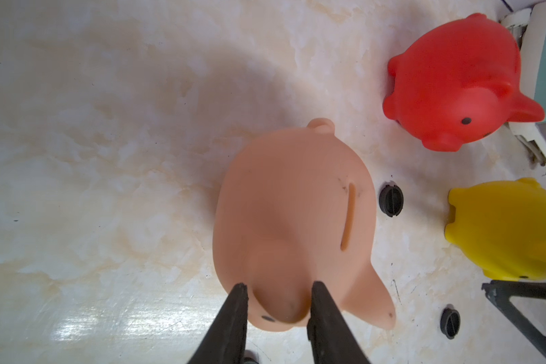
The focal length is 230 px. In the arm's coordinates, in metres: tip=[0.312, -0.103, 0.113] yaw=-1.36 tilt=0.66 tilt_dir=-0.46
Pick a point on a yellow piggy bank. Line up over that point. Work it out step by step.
Yellow piggy bank: at (507, 226)
Where the gripper would land: (276, 297)
Offset right in the picture ≈ 0.309 m
Offset up in the picture ≈ -0.008 m (measured parallel to the ground, though from here the point appears above the landing spot)
Picture right, in the arm's axes = (cos(yaw), sin(yaw)) = (cos(-1.36), sin(-1.36)) = (0.209, -0.978)
Picture up, in the arm's axes = (-sin(yaw), cos(yaw)) = (0.978, 0.209)
Move = offset right × picture right + offset up × picture up = 0.309 × (0.209, -0.978) + (-0.008) × (0.978, 0.209) = (0.057, -0.304) m
Goal = tip + move = (0.312, -0.103) + (0.057, -0.304) = (0.369, -0.407) m
Length of the move = √(0.057² + (-0.304)²) = 0.309 m
Lined up before moving (within 0.02 m)? 0.309 ≥ 0.02, so no
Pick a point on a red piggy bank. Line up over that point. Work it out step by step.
Red piggy bank: at (454, 79)
Where the gripper would land: (276, 297)
Offset right in the picture ≈ 0.182 m
Offset up in the picture ≈ 0.126 m
Picture right, in the arm's axes = (cos(yaw), sin(yaw)) = (cos(-1.36), sin(-1.36)) = (0.209, -0.978)
Picture up, in the arm's axes = (-sin(yaw), cos(yaw)) = (0.978, 0.209)
Move = offset right × picture right + offset up × picture up = 0.182 × (0.209, -0.978) + 0.126 × (0.978, 0.209) = (0.161, -0.152) m
Goal = tip + move = (0.312, -0.103) + (0.161, -0.152) = (0.473, -0.255) m
Length of the move = √(0.161² + (-0.152)²) = 0.221 m
Lined up before moving (within 0.02 m)? 0.221 ≥ 0.02, so no
